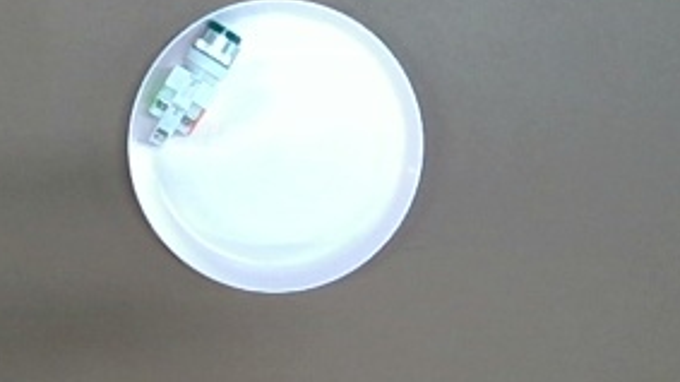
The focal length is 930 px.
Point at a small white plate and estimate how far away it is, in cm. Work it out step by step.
Location: (291, 183)
Opposite edges: (128, 145), (421, 145)
Size in pixels = 421 - 128 = 293 px
Physical size: about 18.3 cm
Depth = focal length * physical size / size in pixels = 930 * 18.3 / 293 = 58.1 cm
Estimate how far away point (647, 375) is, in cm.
61.2
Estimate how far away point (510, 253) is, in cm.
60.3
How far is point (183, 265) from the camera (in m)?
0.610
